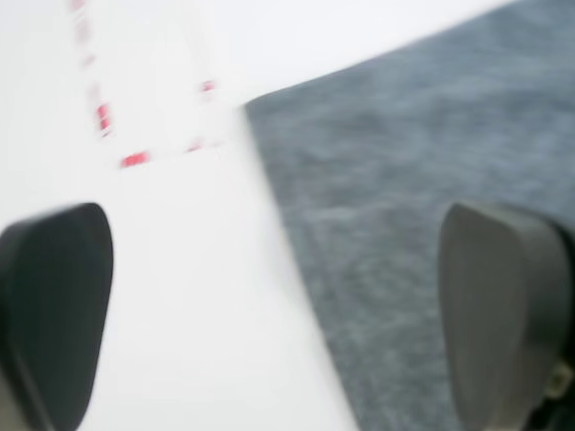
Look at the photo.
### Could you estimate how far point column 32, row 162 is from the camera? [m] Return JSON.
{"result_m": 0.383}

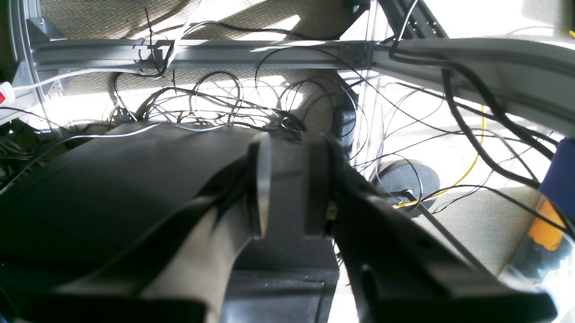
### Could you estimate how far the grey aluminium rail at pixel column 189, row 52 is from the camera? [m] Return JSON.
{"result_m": 0.568}

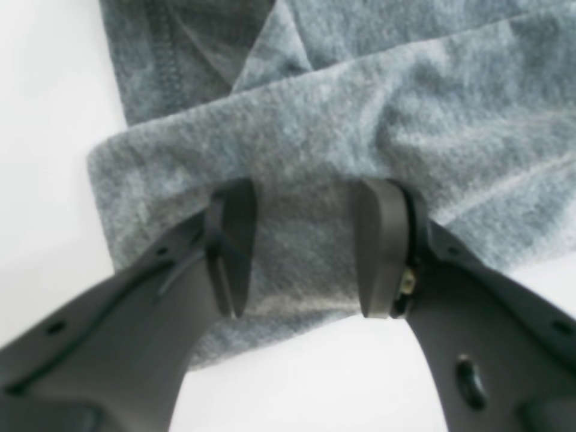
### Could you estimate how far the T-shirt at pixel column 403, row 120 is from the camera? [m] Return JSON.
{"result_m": 0.099}

